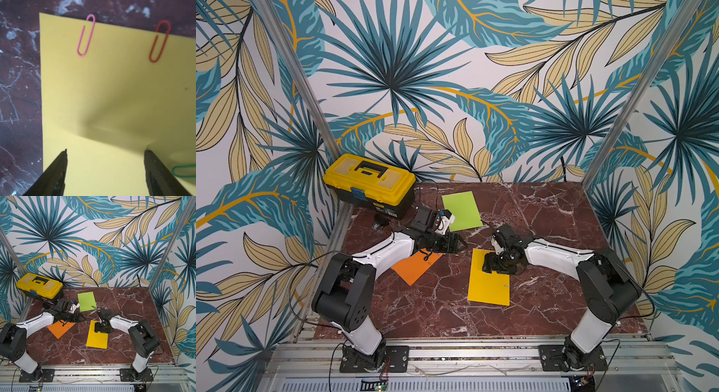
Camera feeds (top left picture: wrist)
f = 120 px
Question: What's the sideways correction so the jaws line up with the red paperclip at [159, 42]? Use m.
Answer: That's 0.033 metres right.

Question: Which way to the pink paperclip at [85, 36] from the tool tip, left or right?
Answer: Confirmed: left.

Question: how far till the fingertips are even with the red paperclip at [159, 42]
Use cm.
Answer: The red paperclip at [159, 42] is 1.5 centimetres ahead.

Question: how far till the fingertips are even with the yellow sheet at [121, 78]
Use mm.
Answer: I'd say 18 millimetres.

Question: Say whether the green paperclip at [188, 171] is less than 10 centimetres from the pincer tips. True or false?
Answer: True.

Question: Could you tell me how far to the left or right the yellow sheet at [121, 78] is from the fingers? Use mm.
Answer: From here, 12 millimetres right.

